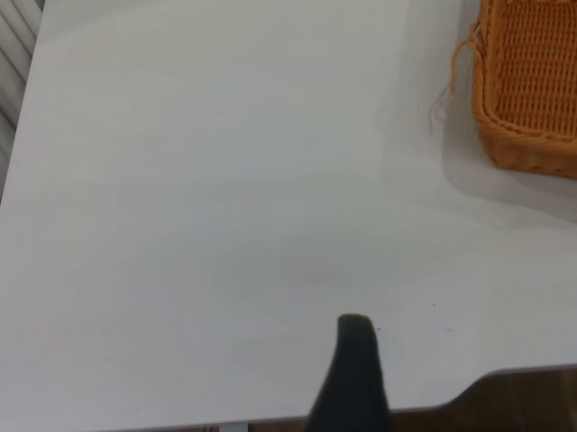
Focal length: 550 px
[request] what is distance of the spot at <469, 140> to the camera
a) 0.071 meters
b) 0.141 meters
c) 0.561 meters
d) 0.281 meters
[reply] c) 0.561 meters
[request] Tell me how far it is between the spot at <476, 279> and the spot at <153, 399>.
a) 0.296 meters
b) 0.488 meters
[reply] a) 0.296 meters
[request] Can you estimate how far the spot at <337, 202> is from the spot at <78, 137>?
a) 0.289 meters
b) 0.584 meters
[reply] a) 0.289 meters
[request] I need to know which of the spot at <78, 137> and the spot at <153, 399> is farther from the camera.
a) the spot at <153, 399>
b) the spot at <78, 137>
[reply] b) the spot at <78, 137>
